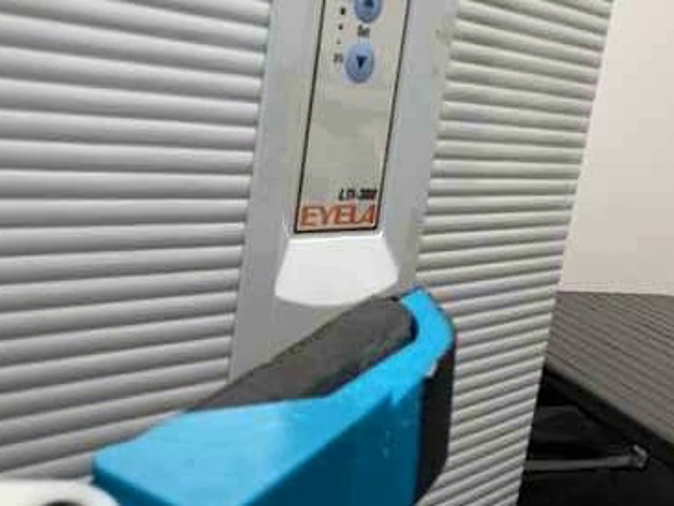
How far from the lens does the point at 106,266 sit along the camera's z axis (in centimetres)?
21.8

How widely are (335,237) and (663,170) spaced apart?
0.557m

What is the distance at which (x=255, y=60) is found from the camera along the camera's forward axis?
9.15 inches

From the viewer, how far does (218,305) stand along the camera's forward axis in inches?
9.66

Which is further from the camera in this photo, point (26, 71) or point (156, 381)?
point (156, 381)

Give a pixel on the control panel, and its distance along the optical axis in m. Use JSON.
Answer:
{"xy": [361, 72], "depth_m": 0.262}

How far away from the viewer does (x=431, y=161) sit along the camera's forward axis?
29.1 centimetres

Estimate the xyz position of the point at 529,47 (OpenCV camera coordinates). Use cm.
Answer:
(7.3, -7.8, 31.6)

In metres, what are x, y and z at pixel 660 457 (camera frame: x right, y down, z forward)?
(0.145, 0.092, 0.387)

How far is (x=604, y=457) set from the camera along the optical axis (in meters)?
0.653

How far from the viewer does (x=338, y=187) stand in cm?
26.7

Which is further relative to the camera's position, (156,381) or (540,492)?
(540,492)

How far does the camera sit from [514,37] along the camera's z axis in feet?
1.011

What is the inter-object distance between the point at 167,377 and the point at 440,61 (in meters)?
0.138

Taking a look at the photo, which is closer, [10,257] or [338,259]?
[10,257]

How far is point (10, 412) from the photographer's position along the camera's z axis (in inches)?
8.29

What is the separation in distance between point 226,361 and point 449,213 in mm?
105

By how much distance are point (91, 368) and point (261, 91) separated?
0.090 meters
